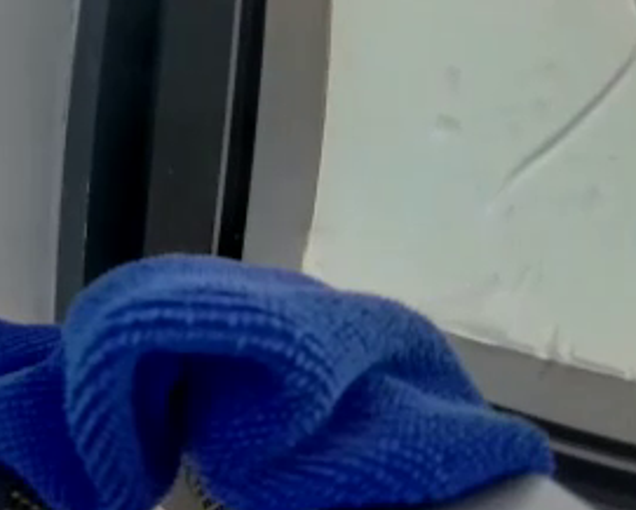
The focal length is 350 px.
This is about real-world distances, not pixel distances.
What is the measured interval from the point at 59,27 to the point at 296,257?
16.8cm

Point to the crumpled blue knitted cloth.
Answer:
(221, 372)

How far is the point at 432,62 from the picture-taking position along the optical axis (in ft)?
0.504

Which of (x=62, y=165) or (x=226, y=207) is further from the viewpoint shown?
(x=62, y=165)

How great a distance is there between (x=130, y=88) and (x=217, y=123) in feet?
0.209

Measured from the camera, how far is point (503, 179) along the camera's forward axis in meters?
0.150

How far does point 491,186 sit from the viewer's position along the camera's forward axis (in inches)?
6.00

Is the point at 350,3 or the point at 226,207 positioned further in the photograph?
the point at 350,3

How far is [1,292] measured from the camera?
12.7 centimetres

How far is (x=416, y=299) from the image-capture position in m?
0.171

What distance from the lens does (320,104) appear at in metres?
0.171

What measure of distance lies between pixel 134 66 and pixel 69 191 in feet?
0.221

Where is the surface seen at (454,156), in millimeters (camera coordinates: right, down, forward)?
(60, -40, 157)

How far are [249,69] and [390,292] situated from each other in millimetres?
116

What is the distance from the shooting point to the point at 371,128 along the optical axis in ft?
0.556

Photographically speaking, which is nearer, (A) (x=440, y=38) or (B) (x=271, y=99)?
(B) (x=271, y=99)

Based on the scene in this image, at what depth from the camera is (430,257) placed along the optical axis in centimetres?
16.6

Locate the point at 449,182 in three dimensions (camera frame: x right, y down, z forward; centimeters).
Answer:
(5.7, -3.0, 15.9)
